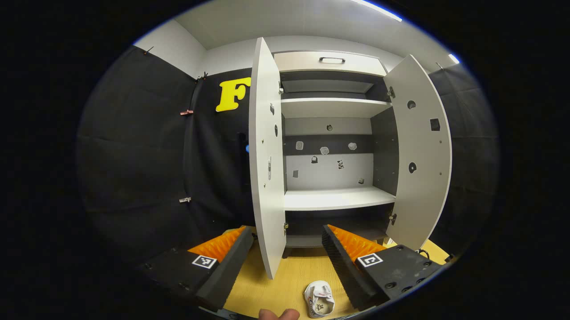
<question>If you stretched a string from the spot at (241, 142) straight to the shoe cabinet located at (331, 198), how long would it be? Give it in centimeters. Number only.</question>
<answer>66.7</answer>
<question>How far off is the shoe cabinet located at (331, 198) from whoever took this picture? Give it in centimeters. Number only.</question>
<answer>57.3</answer>
<question>Checking: how far is the spot at (185, 193) from the spot at (367, 134)? Give it in centimeters. Number only.</question>
<answer>125.1</answer>
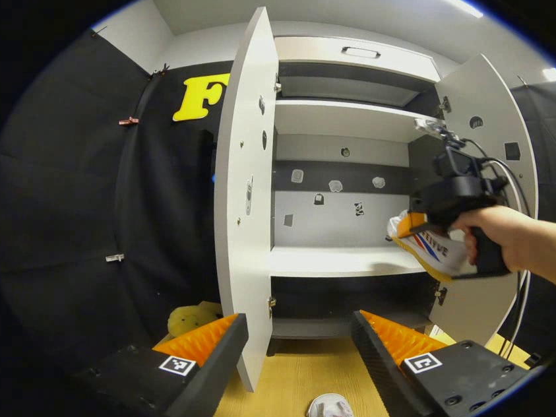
<question>If you stretched a string from the open shoe cabinet located at (339, 128) straight to the spot at (204, 147), how long would it be? Give it in centimeters. Number only.</question>
<answer>55.9</answer>
<question>How far off is the spot at (355, 261) from whoever took this picture? Give it in centimeters. Number only.</question>
<answer>51.1</answer>
<question>Checking: how far is the spot at (198, 288) from the spot at (286, 247)? Give it in centimeters. Number only.</question>
<answer>49.1</answer>
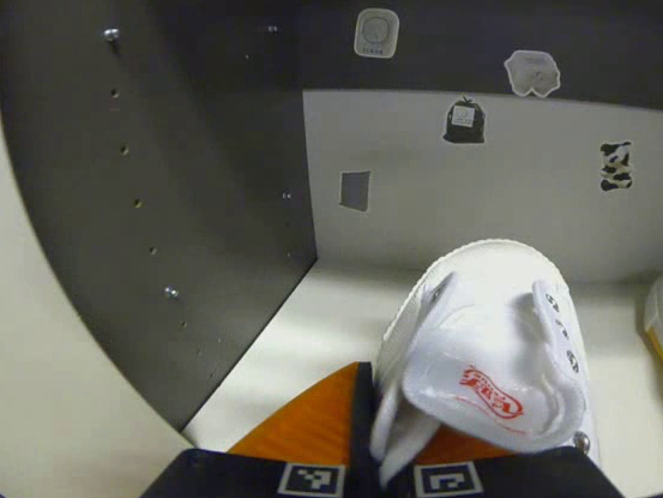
<question>If you stretched a string from the spot at (54, 252) straight to the cabinet located at (151, 143), how long would it be? Give it in centimeters. Number only.</question>
<answer>7.8</answer>
<question>How far off is the cabinet located at (151, 143) from whoever took this picture? Give it in centimeters. Number only.</question>
<answer>16.8</answer>
<question>Checking: how far is the spot at (439, 95) from the spot at (84, 151)? Give it in centimeters. Number only.</question>
<answer>25.3</answer>
